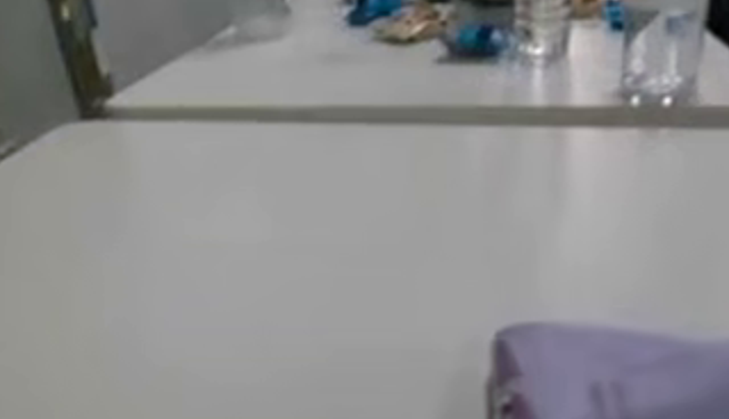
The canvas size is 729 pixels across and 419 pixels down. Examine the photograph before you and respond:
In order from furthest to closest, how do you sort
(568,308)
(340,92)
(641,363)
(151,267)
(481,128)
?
(340,92) > (481,128) > (151,267) > (568,308) > (641,363)

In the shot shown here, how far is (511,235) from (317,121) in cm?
29.1

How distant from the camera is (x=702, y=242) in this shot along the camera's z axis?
0.386 metres

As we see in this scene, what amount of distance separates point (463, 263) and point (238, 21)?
61.6 centimetres

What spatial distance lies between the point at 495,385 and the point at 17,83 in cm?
66.4

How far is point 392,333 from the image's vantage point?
33.1cm

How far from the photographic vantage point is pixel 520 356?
0.925 feet

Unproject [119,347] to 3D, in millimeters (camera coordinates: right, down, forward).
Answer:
(-106, 61, 340)

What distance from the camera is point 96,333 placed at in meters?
0.352

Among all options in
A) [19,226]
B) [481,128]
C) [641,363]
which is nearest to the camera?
[641,363]

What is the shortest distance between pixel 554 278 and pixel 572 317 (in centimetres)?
3.7

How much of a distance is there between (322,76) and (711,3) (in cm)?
195.6

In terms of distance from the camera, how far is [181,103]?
2.265 feet

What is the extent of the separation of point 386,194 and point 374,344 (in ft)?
0.539

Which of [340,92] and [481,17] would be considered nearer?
[340,92]

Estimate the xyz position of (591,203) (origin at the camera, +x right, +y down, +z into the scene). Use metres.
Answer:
(0.136, -0.004, 0.439)

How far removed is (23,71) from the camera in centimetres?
79.5

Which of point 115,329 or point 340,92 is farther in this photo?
point 340,92

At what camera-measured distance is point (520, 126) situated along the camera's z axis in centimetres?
62.5

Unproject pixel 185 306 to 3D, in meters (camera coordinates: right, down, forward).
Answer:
(-0.083, 0.047, 0.367)

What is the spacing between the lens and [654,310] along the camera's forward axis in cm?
33.0

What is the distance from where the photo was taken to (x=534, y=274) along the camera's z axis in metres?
0.368
